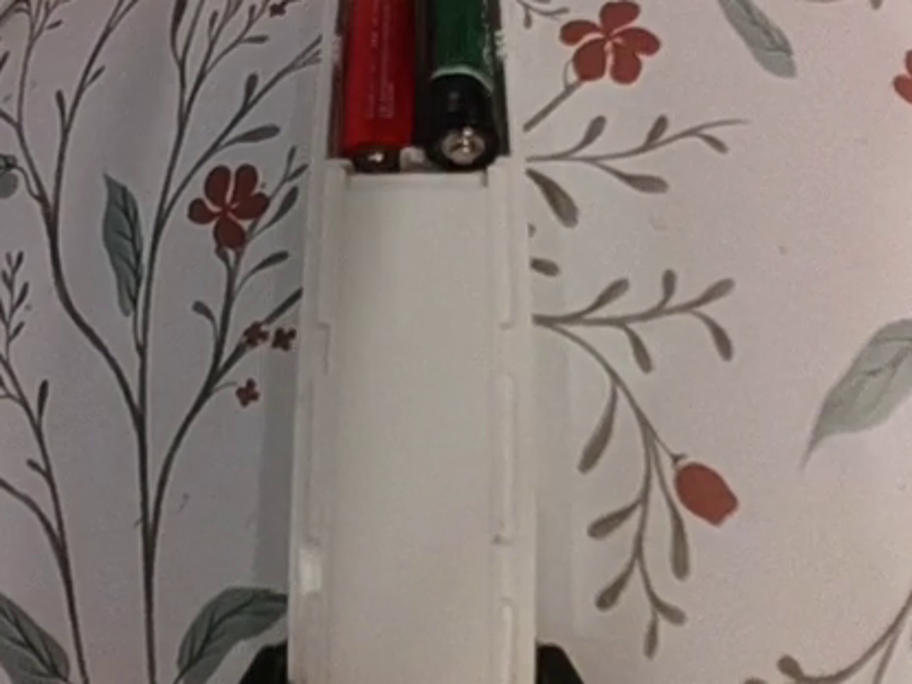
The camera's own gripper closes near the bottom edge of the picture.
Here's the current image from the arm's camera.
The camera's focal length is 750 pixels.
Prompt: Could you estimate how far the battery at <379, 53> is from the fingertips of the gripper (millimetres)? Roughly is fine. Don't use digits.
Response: eighty-eight millimetres

